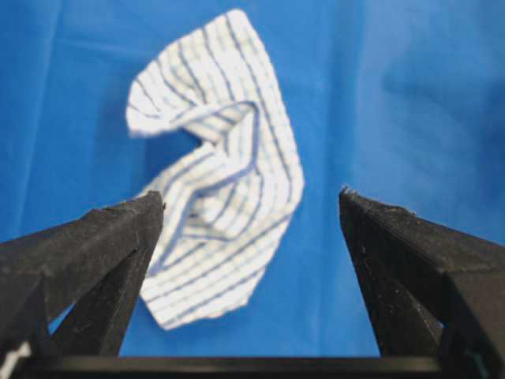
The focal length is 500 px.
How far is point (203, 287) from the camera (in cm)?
45.5
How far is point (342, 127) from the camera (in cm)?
51.3
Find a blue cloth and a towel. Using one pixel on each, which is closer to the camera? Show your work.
Blue cloth: at (410, 88), depth ≈ 53.2 cm
Towel: at (217, 178), depth ≈ 45.8 cm
Depths: 45.8 < 53.2
Answer: towel
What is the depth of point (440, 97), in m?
0.533
